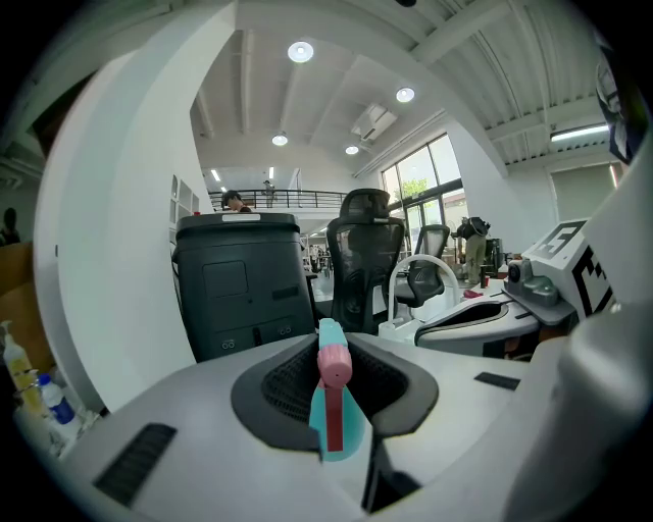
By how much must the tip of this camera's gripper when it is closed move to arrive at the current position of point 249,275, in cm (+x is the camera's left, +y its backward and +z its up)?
(29.5, -42.7, -0.7)

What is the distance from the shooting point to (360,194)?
724 millimetres

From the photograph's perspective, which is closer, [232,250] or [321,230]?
[232,250]

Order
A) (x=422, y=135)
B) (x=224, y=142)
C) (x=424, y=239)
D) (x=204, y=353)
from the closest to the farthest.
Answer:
(x=204, y=353), (x=424, y=239), (x=422, y=135), (x=224, y=142)

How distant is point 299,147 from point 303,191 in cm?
179.8

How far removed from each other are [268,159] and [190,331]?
246.75 inches

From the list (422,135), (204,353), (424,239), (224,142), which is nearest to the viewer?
(204,353)

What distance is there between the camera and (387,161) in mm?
5340

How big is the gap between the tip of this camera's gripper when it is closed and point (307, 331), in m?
0.629

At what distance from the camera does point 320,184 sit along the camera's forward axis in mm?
5902

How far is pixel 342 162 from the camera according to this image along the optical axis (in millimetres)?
6033

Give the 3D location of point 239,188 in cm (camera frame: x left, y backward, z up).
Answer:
(336.7, -516.1, 277.0)

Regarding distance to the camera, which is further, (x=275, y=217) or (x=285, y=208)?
(x=285, y=208)

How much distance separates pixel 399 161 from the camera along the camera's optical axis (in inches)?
206.95

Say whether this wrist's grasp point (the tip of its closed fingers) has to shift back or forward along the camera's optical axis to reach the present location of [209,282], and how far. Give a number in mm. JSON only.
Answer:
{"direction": "forward", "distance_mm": 357}

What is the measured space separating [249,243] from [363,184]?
7201 millimetres

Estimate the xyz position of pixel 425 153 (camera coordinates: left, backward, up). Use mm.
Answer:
(-3422, -4127, 3671)

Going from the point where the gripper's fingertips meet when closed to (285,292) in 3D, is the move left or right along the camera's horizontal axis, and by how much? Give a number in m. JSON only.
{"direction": "left", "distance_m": 0.177}

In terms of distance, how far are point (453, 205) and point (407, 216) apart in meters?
1.867

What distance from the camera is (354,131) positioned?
4719mm

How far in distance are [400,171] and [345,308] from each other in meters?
6.643

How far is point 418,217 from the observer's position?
198.74 inches

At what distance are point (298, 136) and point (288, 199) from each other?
8.411 ft

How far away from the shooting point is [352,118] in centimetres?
420.1

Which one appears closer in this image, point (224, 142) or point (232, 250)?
point (232, 250)

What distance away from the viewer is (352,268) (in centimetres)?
79.6

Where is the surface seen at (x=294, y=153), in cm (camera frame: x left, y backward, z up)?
(124.8, -520.4, 412.8)
